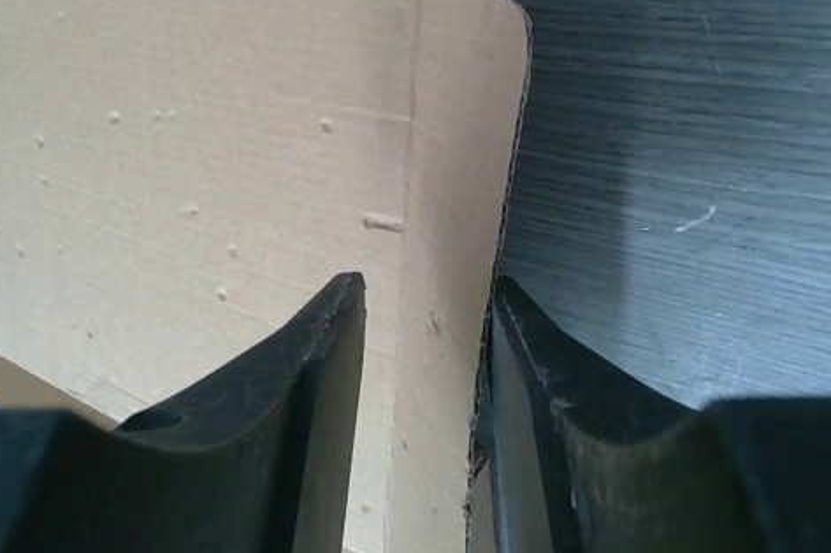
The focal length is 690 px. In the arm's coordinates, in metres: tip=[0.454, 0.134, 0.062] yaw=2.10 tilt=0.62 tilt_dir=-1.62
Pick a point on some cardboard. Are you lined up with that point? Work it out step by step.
Cardboard: pixel (188, 85)
Where the gripper would land if it went straight down: (478, 220)
Error right in the picture ≈ -0.104 m
Error up in the picture ≈ 0.012 m
Picture right, in the arm's axes = (cos(yaw), sin(yaw)) = (cos(2.10), sin(2.10)) = (-0.505, 0.863)
Picture up, in the arm's axes = (-sin(yaw), cos(yaw)) = (-0.863, -0.505)
Move = error right * picture right + error up * picture up = -0.104 * (-0.505, 0.863) + 0.012 * (-0.863, -0.505) = (0.042, -0.096) m
New position = tip + move = (0.454, 0.134) + (0.042, -0.096) = (0.496, 0.038) m
Distance to move = sqrt(0.042^2 + (-0.096)^2) = 0.105 m
Lined up (within 0.02 m)? 0.105 >= 0.02, so no
